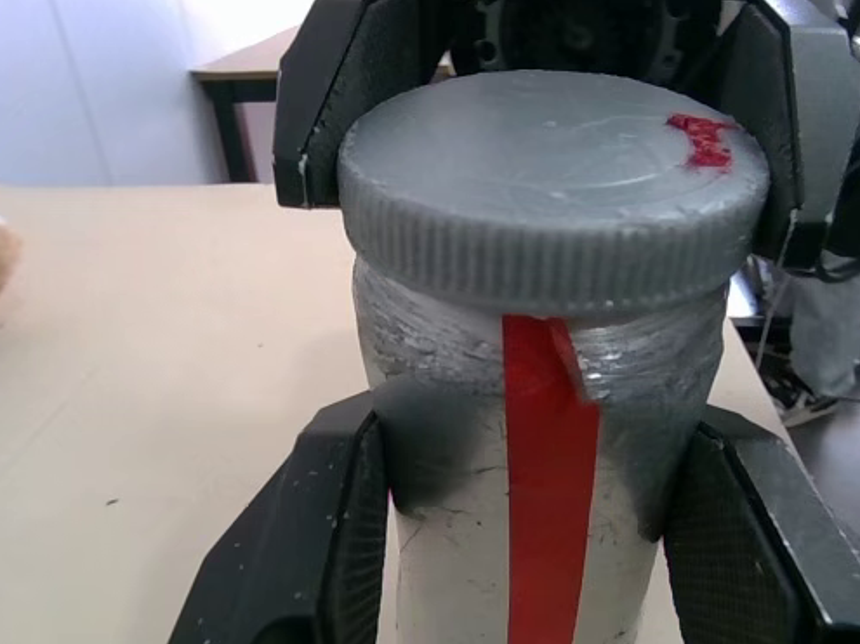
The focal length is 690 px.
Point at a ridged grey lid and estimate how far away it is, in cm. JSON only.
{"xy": [527, 190], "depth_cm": 6.6}
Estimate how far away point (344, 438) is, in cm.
8.0
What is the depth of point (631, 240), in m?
0.062
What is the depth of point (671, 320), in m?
0.068
